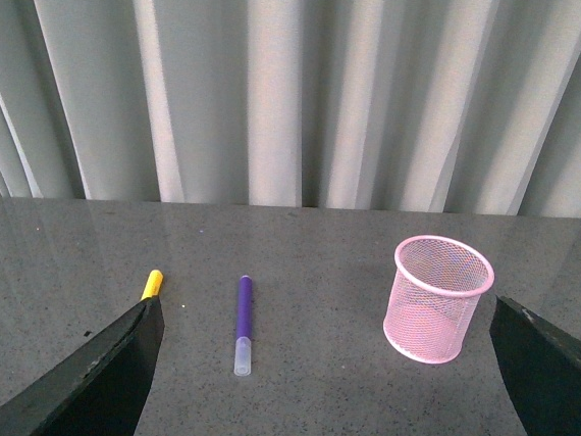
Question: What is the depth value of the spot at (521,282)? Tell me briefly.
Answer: 526 mm.

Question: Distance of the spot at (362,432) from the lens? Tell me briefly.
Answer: About 332 mm from the camera.

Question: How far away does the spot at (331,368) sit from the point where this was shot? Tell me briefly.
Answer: 388 mm from the camera.

